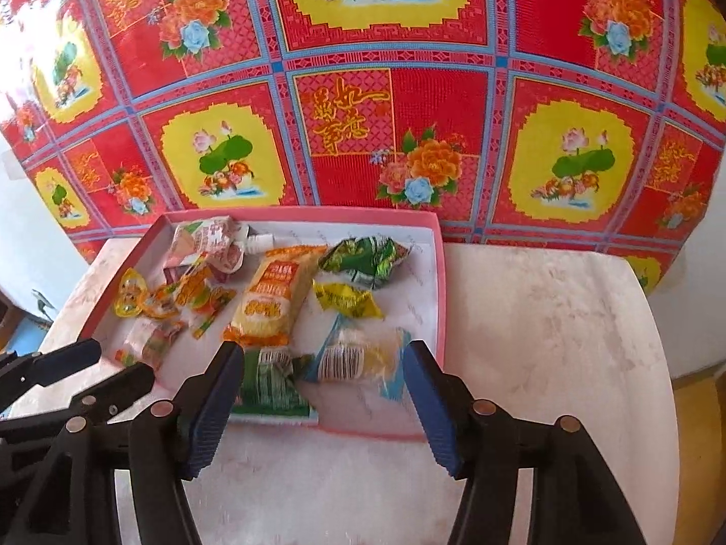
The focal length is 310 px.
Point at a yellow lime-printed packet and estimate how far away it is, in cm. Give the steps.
Position in the image: (357, 303)
Edges: (314, 290), (381, 310)
Size in the image = sqrt((381 - 314)**2 + (310 - 290)**2) = 70 px
Real size ~ 4.7 cm
Distance from the camera = focal length * real size / size in the image = 310 * 4.7 / 70 = 20.8 cm
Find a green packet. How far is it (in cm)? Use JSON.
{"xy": [269, 398], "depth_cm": 14.6}
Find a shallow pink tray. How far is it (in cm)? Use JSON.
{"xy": [414, 299], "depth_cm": 21.8}
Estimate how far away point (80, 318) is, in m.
0.258
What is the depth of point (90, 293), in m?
0.282
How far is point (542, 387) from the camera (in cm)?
15.4
